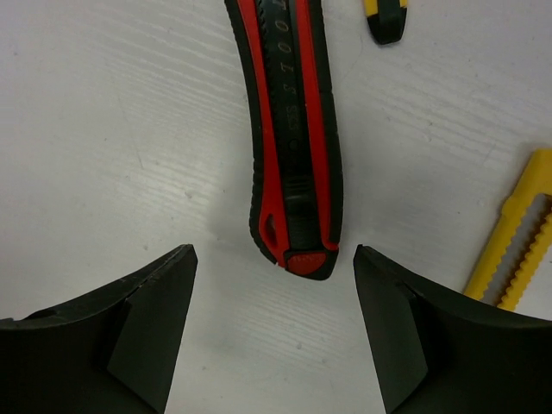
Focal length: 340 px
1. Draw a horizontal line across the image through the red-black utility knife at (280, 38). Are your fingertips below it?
yes
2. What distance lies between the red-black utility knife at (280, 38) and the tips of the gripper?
roughly 3.3 inches
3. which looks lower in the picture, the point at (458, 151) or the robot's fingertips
the robot's fingertips
